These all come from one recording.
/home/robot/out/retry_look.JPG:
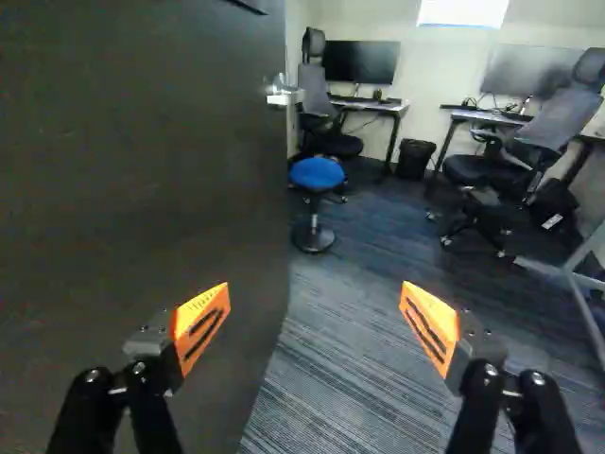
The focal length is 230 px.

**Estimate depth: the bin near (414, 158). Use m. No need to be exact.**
2.5

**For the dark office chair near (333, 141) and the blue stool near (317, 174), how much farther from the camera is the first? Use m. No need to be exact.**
0.7

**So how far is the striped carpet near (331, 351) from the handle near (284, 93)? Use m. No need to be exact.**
1.0

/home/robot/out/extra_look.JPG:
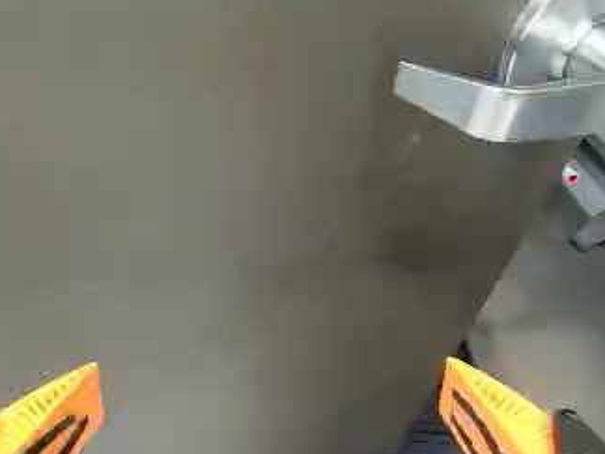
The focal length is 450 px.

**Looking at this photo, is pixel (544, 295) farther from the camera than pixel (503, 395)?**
Yes.

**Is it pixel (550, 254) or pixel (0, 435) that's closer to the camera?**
pixel (0, 435)

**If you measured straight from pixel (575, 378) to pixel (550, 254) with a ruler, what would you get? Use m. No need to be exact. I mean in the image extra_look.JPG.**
0.3

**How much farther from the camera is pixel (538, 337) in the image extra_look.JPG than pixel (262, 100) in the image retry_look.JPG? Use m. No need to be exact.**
0.6

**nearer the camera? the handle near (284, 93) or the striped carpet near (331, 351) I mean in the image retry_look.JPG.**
handle

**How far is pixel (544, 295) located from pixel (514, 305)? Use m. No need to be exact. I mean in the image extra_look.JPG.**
0.1

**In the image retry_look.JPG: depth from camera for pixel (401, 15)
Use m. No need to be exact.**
2.1

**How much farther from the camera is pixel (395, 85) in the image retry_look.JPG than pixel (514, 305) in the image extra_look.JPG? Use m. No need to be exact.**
1.2

